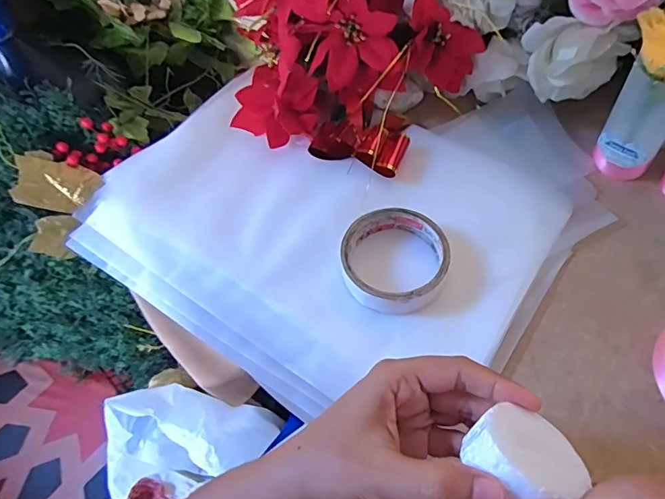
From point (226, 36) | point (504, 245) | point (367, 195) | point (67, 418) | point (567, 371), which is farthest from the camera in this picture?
point (226, 36)

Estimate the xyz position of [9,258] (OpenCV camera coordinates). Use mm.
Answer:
(-476, 15, 773)

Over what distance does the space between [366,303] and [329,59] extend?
22.3cm

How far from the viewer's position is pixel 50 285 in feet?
2.592

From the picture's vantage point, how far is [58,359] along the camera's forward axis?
87.9 centimetres

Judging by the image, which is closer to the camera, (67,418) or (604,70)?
(604,70)

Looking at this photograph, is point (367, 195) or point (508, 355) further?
point (367, 195)

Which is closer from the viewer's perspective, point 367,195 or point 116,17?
point 367,195

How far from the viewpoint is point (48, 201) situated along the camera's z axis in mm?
748

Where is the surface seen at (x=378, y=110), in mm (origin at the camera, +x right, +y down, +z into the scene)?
(50, -140, 475)

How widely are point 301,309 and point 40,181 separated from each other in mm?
574

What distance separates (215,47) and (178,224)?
2.429 ft

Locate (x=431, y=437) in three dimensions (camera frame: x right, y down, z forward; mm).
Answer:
(55, 103, 247)

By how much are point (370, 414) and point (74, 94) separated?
0.797 meters

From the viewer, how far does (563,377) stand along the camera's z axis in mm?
326

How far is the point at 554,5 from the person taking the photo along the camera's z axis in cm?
39.3

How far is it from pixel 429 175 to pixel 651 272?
210mm

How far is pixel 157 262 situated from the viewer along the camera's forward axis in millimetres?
414

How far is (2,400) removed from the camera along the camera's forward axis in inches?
39.50

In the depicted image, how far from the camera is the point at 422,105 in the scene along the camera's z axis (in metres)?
0.490

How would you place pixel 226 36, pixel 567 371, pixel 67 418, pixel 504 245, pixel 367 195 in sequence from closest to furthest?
pixel 567 371
pixel 504 245
pixel 367 195
pixel 67 418
pixel 226 36

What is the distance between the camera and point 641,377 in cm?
31.8

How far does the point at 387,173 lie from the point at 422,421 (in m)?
0.240
